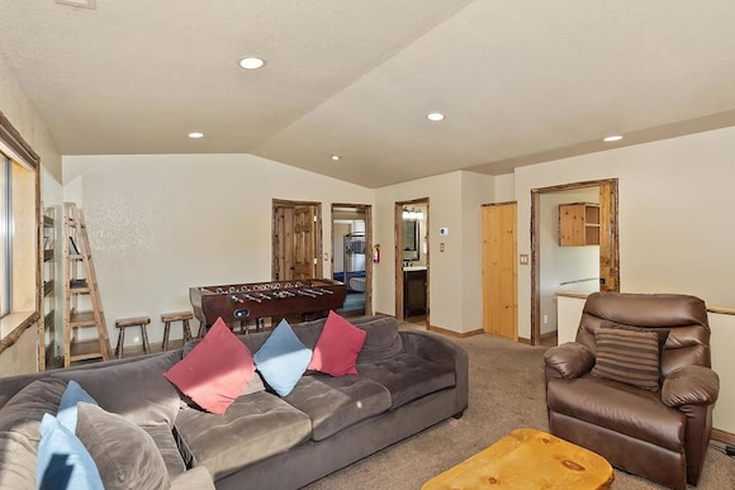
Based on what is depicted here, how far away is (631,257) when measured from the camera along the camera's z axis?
4.09 meters

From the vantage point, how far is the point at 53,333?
4.20m

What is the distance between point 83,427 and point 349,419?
1353 millimetres

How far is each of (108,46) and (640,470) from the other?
390cm

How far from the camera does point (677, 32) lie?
7.06 feet

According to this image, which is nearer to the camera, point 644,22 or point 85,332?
point 644,22

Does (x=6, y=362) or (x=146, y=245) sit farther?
(x=146, y=245)

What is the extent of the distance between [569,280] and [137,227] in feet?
20.1

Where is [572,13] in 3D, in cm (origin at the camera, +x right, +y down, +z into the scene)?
(114, -129, 210)

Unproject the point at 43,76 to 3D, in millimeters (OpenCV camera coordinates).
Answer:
(-2100, -1097, 2531)

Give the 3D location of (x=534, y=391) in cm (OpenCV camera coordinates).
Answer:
(154, 136, 357)

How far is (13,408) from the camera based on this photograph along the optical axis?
5.04ft

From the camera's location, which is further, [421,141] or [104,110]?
[421,141]

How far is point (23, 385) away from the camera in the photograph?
1853 millimetres

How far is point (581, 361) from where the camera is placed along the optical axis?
2.72 meters

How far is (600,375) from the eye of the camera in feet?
8.68

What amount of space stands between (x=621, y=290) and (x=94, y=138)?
5.89 meters

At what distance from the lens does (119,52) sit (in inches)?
90.5

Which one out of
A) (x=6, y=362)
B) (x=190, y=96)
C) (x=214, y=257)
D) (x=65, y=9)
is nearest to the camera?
(x=65, y=9)

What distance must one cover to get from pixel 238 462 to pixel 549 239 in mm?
4792

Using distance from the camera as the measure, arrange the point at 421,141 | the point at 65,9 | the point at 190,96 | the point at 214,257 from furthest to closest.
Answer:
1. the point at 214,257
2. the point at 421,141
3. the point at 190,96
4. the point at 65,9

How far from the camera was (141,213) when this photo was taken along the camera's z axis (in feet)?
17.1

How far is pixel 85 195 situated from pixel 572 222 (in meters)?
6.49
